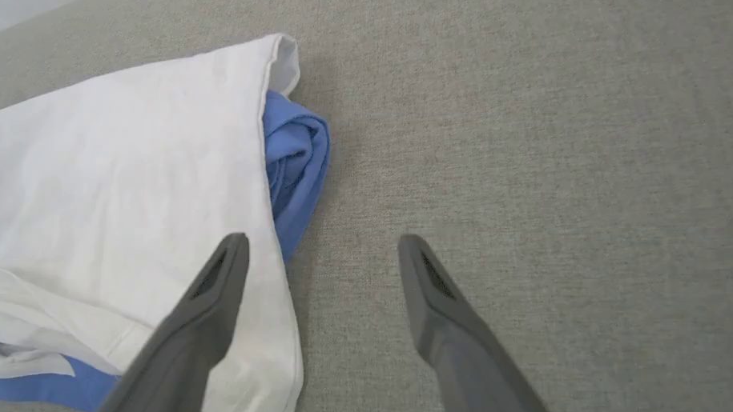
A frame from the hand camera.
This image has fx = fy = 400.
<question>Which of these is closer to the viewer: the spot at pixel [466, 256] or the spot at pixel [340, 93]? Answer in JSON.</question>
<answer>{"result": "spot at pixel [466, 256]"}</answer>
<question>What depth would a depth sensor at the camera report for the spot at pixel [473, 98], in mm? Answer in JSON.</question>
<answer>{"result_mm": 208}</answer>
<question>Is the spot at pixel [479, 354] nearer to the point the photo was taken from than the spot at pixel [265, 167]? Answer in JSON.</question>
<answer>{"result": true}</answer>
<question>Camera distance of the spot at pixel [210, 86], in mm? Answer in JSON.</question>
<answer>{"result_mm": 201}</answer>
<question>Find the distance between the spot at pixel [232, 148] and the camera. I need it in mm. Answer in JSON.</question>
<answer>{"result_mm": 186}</answer>
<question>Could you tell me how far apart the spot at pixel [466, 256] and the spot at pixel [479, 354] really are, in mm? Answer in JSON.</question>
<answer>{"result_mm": 104}</answer>
